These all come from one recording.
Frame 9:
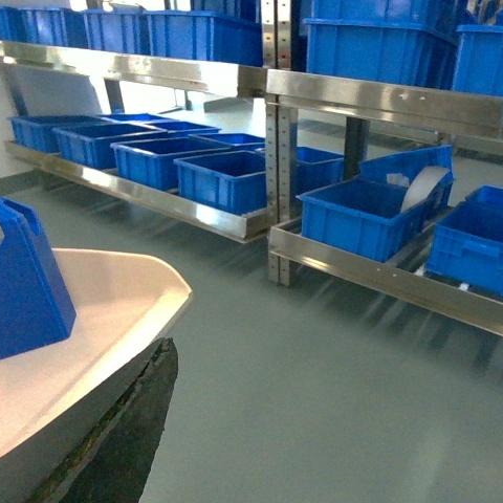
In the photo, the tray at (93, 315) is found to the left of the gripper.
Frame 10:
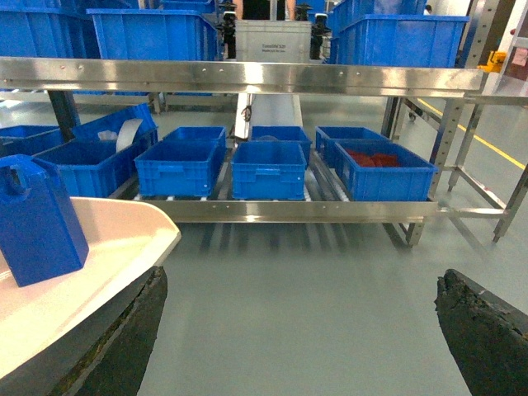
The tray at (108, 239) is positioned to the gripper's left.
